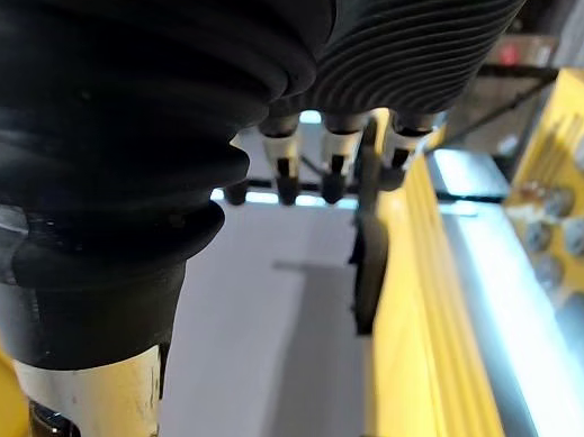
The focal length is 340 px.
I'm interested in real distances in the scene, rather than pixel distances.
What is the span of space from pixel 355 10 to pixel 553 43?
1.54m

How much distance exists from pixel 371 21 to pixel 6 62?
0.217 ft

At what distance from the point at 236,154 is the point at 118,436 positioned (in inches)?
2.74

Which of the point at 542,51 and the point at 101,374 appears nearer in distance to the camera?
the point at 101,374

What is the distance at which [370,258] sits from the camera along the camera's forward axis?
61.0cm

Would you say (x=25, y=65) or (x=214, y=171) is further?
(x=214, y=171)

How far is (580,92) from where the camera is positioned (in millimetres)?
822

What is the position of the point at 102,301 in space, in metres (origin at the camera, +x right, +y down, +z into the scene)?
(-0.033, 0.015, 0.059)

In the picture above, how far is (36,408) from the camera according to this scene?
0.219 ft

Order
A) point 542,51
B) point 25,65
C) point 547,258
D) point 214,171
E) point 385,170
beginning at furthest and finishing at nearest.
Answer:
1. point 542,51
2. point 547,258
3. point 385,170
4. point 214,171
5. point 25,65

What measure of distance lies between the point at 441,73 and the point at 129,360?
0.10m

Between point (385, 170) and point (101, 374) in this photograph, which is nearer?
point (101, 374)

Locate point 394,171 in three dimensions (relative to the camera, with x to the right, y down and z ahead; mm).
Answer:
(52, -23, 175)

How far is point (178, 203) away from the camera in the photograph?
0.201 feet

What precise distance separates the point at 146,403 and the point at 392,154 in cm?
14.2

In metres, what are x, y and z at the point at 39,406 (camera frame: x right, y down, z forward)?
(-0.051, 0.038, 0.066)

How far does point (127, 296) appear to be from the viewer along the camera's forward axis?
61 mm

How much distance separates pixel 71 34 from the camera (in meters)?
0.04

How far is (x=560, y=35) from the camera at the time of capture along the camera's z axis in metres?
1.18

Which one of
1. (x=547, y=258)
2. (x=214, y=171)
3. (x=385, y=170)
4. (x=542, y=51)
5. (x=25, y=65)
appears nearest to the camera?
(x=25, y=65)

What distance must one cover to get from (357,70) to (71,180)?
0.07 metres

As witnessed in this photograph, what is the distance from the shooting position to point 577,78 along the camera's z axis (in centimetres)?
86.2

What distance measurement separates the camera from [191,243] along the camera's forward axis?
0.216ft
